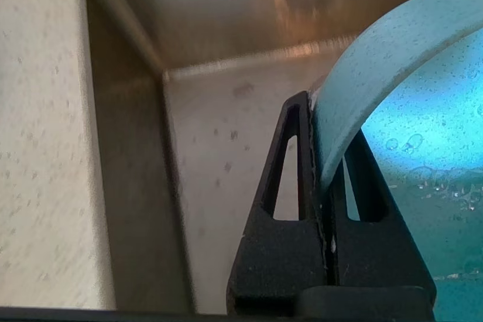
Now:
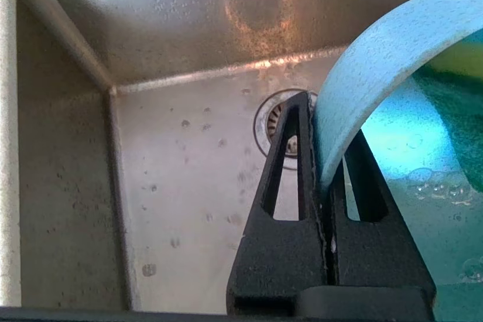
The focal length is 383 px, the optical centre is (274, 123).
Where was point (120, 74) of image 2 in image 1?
[173, 60]
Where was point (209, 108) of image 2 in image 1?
[258, 93]
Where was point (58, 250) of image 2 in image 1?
[134, 236]
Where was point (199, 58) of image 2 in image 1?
[250, 44]
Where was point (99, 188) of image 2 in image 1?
[159, 173]
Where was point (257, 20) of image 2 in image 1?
[310, 6]
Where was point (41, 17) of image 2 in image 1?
[105, 8]
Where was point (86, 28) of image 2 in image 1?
[145, 17]
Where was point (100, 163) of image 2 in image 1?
[158, 149]
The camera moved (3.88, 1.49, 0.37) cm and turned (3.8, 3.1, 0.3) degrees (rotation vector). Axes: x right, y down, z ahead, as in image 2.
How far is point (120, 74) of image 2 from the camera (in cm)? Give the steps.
Same point in image 1: (173, 60)
Lens distortion: small
Corrected for the turn = (173, 60) rotated by (-3.8, -3.1, -0.3) degrees = (151, 86)
Parallax in x = 151 - 120 = 31 px
Pixels from centre = 151 - 274 = -123 px
Depth = (focal length * move right - pixels from centre * move ahead) / parallax = (383 * 3.88 - (-123) * 0.37) / 31 = (1486.04 - (-45.51)) / 31 = 1531.55 / 31 = 49.4 cm
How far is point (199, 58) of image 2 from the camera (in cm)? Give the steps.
Same point in image 1: (250, 44)
Lens distortion: small
Corrected for the turn = (250, 44) rotated by (-3.8, -3.1, -0.3) degrees = (229, 70)
Parallax in x = 229 - 199 = 30 px
Pixels from centre = 229 - 274 = -45 px
Depth = (focal length * move right - pixels from centre * move ahead) / parallax = (383 * 3.88 - (-45) * 0.37) / 30 = (1486.04 - (-16.65)) / 30 = 1502.69 / 30 = 50.1 cm
